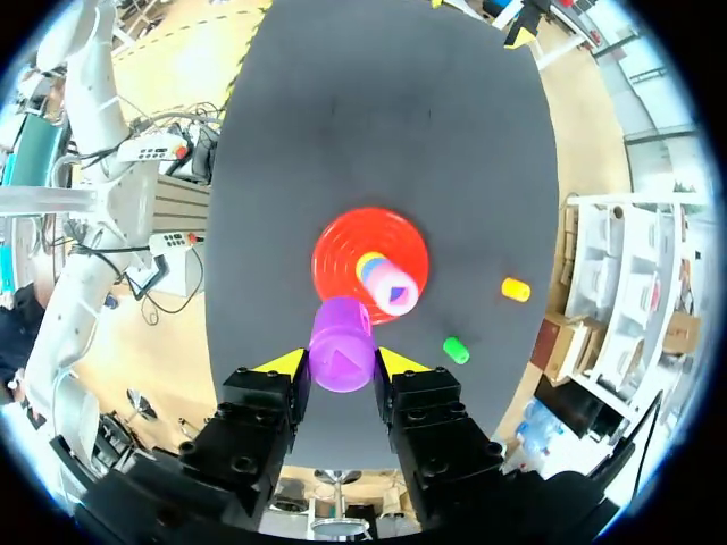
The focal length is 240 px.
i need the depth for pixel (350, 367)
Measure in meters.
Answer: Roughly 0.116 meters.
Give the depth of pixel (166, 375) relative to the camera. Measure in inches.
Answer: Roughly 47.0 inches.
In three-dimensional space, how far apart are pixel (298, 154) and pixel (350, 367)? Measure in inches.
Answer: Roughly 12.4 inches.
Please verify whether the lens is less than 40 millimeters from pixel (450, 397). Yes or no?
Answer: No.
